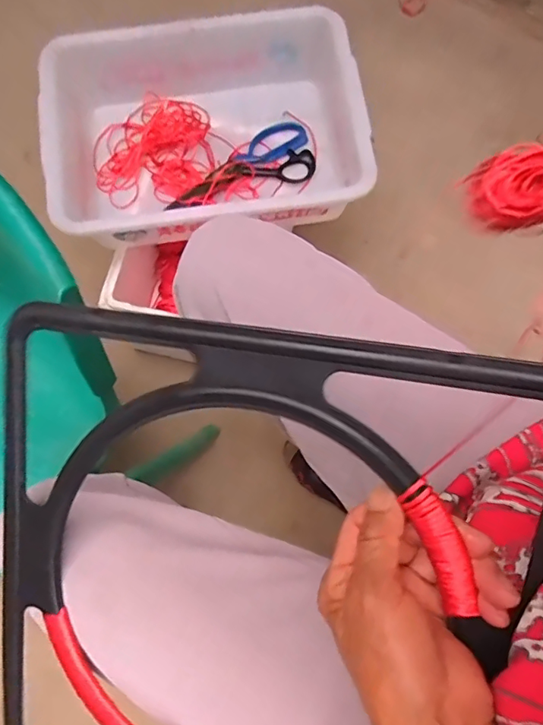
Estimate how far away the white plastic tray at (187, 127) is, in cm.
68.7
